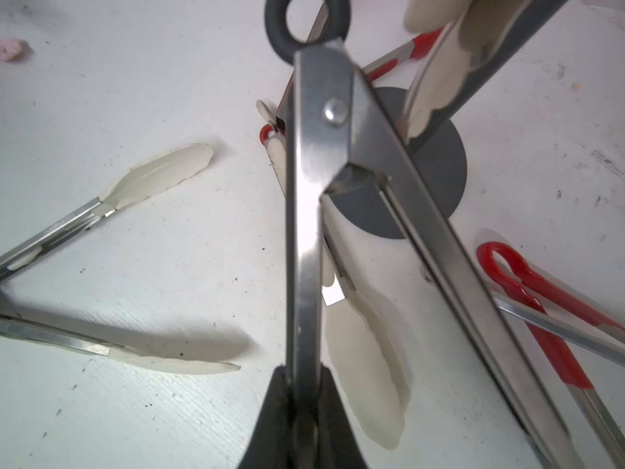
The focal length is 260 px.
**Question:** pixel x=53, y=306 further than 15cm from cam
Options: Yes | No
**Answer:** Yes

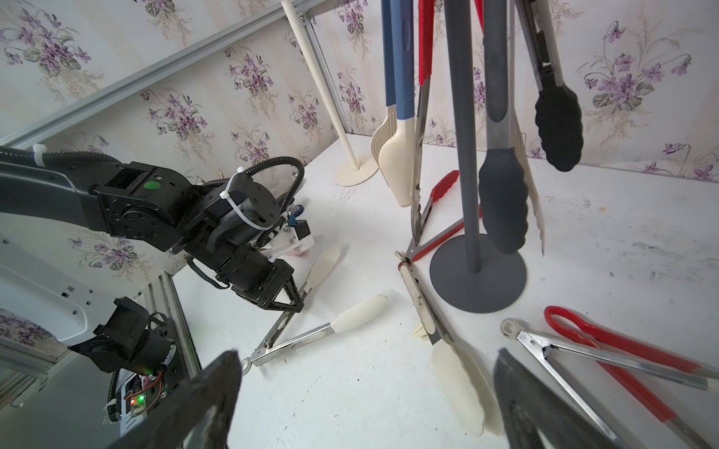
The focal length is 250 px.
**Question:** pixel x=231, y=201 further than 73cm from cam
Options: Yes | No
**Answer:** No

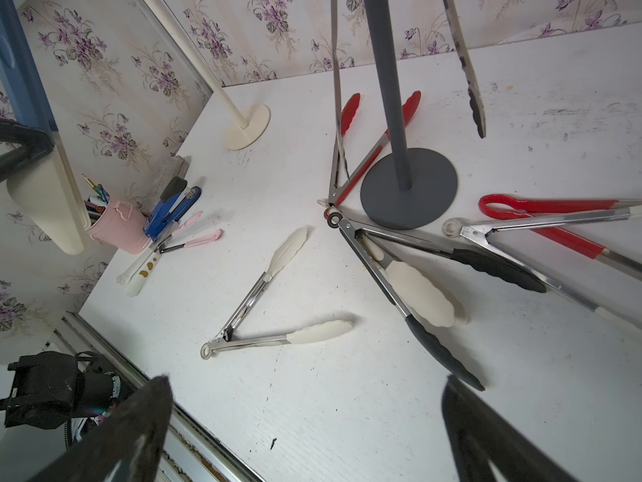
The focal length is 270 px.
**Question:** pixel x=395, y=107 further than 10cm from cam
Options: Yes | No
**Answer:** Yes

